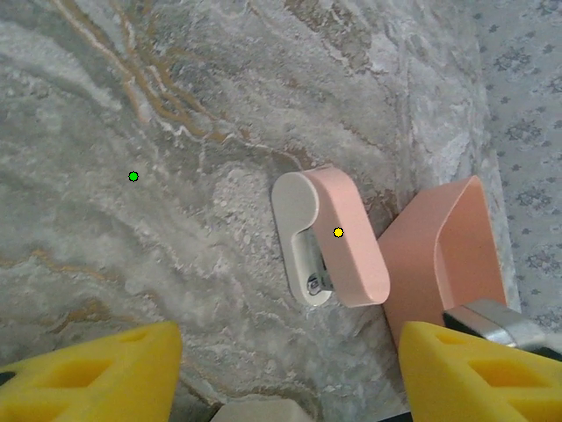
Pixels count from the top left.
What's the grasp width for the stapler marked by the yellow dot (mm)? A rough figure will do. 42 millimeters
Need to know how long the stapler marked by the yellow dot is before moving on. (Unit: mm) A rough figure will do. 60 millimeters
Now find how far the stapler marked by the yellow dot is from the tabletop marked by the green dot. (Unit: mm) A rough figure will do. 81 millimeters
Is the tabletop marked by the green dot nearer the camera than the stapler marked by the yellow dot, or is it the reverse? The tabletop
